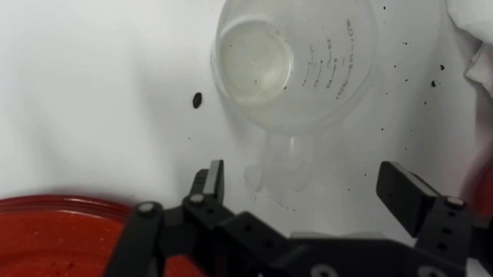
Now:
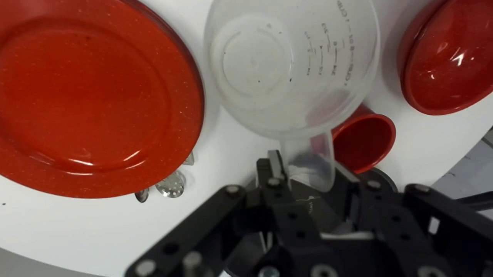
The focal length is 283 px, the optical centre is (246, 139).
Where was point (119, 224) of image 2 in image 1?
out of view
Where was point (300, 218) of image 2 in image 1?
on the gripper
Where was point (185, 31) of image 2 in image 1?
hidden
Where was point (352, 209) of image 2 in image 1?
on the gripper
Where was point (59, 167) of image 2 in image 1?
out of view
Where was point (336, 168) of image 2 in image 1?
on the gripper
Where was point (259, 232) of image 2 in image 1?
on the gripper
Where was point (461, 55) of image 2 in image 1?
out of view
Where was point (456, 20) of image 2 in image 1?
out of view
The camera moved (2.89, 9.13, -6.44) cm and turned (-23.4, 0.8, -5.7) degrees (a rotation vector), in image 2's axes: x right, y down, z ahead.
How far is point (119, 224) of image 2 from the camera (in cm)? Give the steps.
In image 1: out of view, so can't triangulate
Depth ≈ 45.9 cm
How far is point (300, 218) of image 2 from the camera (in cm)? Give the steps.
In image 1: it moves with the camera, so can't triangulate
Depth ≈ 9.6 cm
